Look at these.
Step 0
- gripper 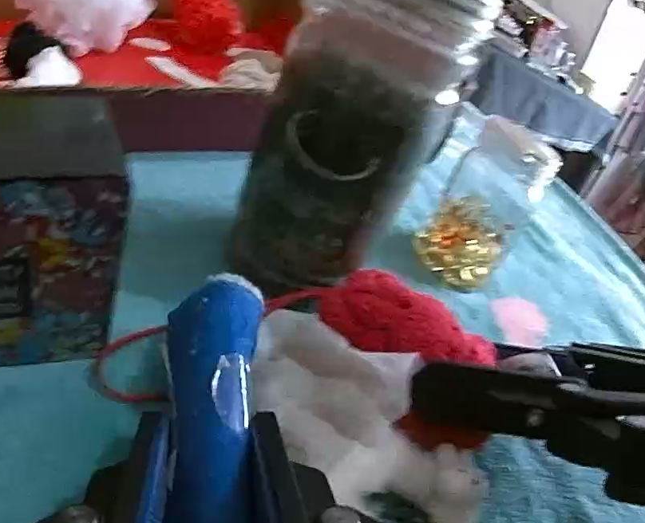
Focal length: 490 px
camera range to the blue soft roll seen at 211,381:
5 inches
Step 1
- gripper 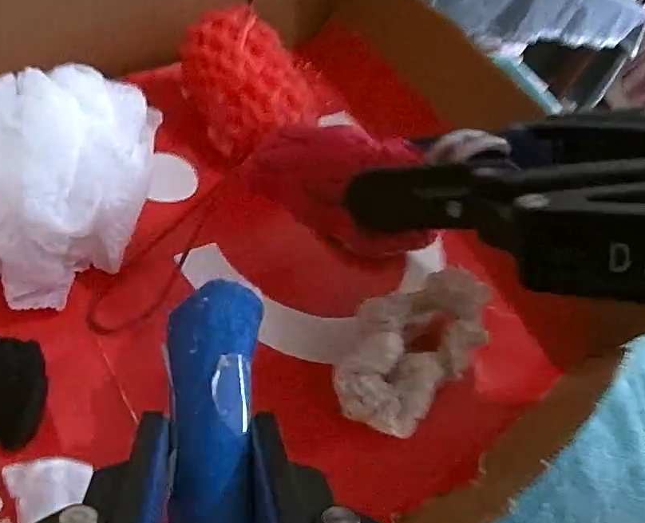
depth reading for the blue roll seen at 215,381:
5 inches
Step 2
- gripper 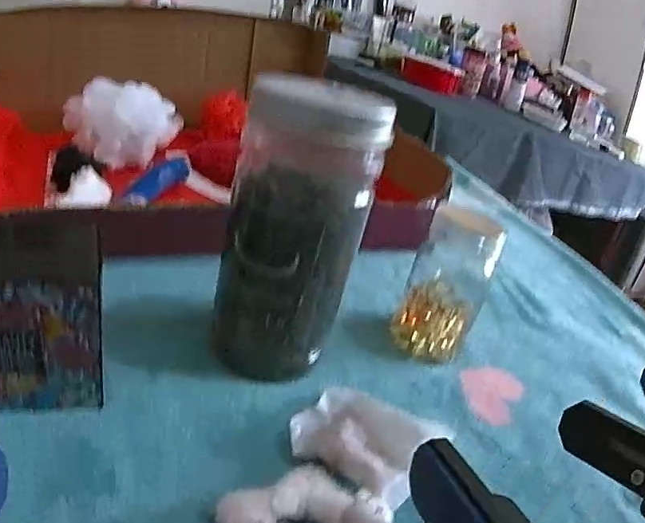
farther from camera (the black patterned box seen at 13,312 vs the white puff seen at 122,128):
The white puff
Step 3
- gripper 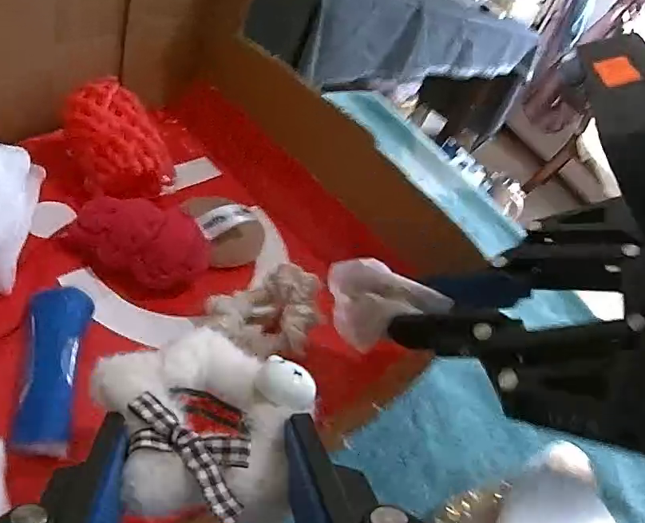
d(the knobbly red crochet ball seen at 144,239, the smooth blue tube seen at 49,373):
3 inches
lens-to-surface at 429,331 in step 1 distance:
8 inches
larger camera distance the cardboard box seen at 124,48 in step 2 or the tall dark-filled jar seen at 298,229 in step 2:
The cardboard box
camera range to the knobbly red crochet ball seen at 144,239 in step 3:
9 inches
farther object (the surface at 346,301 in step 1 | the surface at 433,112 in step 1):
The surface at 433,112 in step 1
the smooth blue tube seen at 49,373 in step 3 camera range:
7 inches
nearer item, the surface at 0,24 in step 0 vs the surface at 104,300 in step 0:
The surface at 104,300 in step 0
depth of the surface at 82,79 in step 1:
6 inches
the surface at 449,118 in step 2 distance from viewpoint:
36 inches
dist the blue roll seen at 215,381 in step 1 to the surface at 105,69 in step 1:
8 inches
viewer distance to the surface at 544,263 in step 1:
4 inches
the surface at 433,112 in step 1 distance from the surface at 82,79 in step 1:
8 inches
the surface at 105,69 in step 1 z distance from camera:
9 inches
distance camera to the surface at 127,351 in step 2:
8 inches
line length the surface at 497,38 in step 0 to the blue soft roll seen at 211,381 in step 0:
58 inches
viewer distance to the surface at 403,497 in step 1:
7 inches
